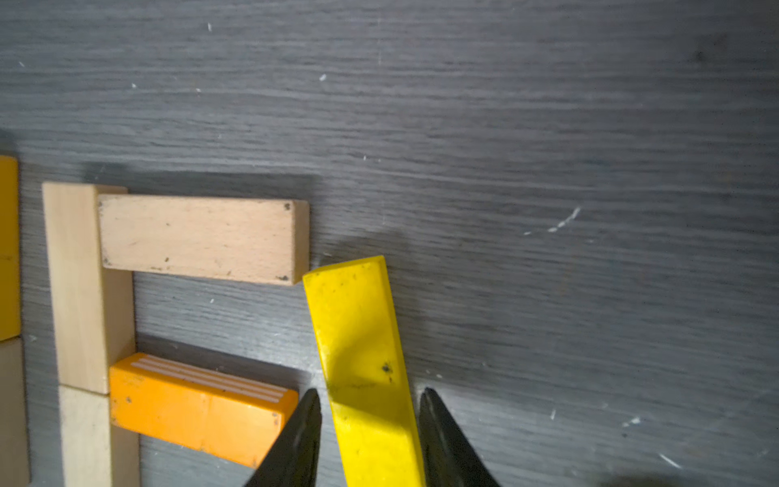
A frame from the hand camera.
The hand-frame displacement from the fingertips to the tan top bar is 6.9 cm to the left, 4.2 cm up and 3.4 cm forward.
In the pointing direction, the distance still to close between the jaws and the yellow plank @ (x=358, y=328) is 1.1 cm.
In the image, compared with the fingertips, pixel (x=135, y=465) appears lower.
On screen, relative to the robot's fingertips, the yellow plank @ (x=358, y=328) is higher.
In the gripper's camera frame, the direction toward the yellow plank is up.
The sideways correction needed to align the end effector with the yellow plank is 0.7 cm to the left.
